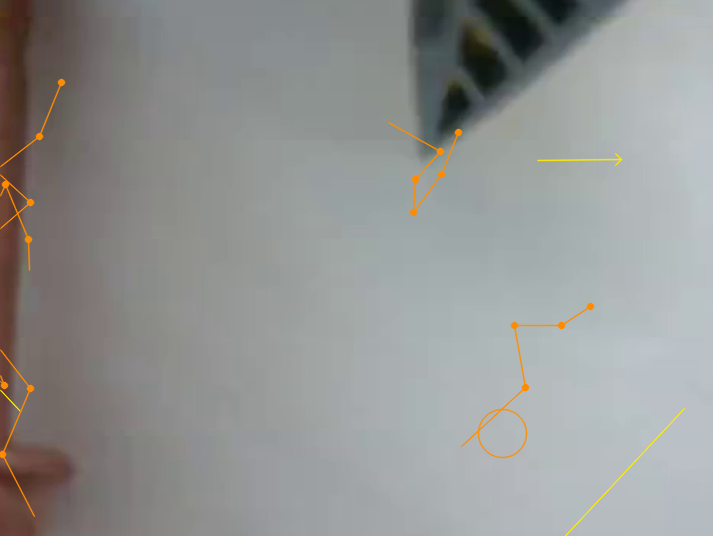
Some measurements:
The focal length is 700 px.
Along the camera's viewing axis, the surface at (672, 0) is 14.4cm out.
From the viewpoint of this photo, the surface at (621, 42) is 14.2cm away.
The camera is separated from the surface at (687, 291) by 14.6cm.
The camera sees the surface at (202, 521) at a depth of 12.9cm.
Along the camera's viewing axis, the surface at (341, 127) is 13.3cm out.
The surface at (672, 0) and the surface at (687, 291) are 6.0cm apart.
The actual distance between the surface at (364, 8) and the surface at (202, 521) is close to 10.0cm.
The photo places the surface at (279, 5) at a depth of 13.0cm.
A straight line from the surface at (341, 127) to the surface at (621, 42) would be 6.1cm long.
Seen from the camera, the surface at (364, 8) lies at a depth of 13.3cm.
